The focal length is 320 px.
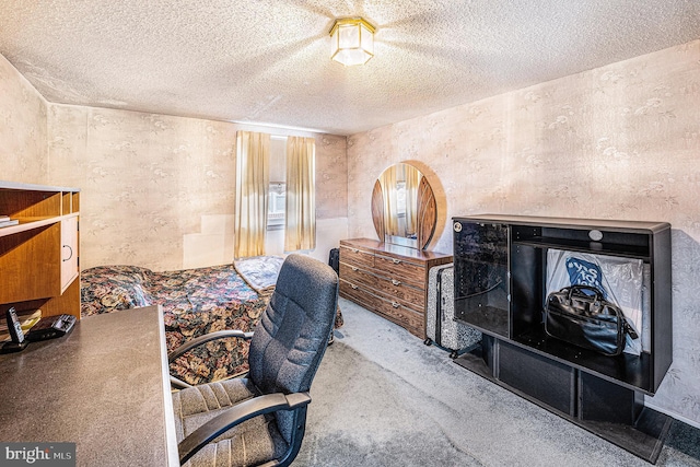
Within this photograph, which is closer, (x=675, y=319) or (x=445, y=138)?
(x=675, y=319)

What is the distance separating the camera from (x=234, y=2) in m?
1.55

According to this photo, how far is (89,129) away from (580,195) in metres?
4.63

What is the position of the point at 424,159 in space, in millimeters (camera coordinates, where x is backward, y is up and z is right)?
(-3689, 863, 870)

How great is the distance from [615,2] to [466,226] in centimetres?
163

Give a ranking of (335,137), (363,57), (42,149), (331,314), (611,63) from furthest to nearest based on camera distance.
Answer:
(335,137) > (42,149) > (611,63) > (363,57) > (331,314)

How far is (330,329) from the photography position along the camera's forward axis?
1.28 meters

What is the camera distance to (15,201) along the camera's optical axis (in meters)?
1.41

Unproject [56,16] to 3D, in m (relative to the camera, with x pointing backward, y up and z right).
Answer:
(-1.66, 1.13, -1.54)

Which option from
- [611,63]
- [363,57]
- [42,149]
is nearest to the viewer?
[363,57]

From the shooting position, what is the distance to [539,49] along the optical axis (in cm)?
203

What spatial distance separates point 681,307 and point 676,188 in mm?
756

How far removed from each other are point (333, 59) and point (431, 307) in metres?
2.24

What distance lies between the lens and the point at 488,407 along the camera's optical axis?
2188 mm

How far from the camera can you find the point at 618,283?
218 cm

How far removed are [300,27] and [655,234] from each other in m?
2.26

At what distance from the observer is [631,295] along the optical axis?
2123 mm

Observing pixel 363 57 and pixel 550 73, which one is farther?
pixel 550 73

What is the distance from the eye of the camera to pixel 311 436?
1904 mm

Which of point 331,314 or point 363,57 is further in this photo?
point 363,57

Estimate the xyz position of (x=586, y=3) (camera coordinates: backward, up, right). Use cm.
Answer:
(-156, 113, 116)

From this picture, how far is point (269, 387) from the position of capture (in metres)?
1.44

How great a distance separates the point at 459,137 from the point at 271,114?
208 cm
